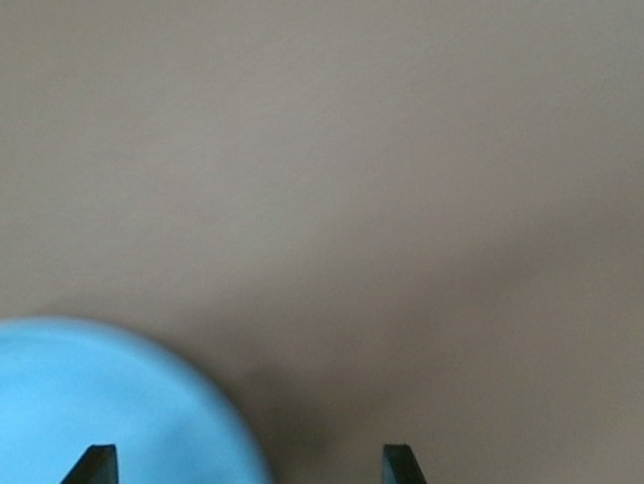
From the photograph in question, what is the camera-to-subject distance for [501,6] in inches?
10.37

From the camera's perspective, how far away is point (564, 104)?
266mm

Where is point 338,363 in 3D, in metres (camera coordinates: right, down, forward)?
(0.007, 0.054, 0.257)

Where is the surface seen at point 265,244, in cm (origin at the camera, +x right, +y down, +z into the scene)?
(-2.5, 0.1, 25.4)

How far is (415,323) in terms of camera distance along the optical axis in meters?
0.26

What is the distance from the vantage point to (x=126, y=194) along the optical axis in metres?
0.25

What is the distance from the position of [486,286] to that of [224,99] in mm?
144

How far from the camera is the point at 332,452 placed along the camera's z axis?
0.26m

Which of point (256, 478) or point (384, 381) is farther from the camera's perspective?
point (384, 381)

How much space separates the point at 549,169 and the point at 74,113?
214 mm

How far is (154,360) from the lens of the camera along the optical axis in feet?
0.77

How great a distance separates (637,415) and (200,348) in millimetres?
202

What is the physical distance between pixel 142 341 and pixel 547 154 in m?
0.20

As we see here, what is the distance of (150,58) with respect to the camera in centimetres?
24.9

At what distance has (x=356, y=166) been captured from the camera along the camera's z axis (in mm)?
258

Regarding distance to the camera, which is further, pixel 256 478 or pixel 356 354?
pixel 356 354

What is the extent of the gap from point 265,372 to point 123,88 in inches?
5.53

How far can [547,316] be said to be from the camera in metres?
0.27

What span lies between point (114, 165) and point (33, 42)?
64mm

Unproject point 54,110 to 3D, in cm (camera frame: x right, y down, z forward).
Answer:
(-11.8, -5.8, 24.5)
